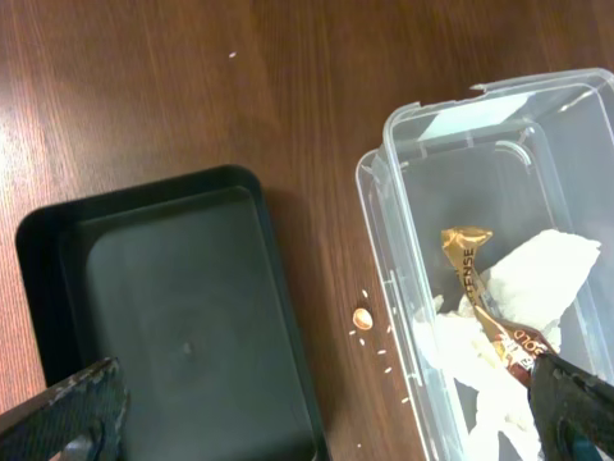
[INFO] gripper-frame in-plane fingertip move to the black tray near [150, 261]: left: 6.1 in; down: 4.2 in
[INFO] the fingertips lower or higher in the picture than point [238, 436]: higher
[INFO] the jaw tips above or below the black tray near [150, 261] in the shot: below
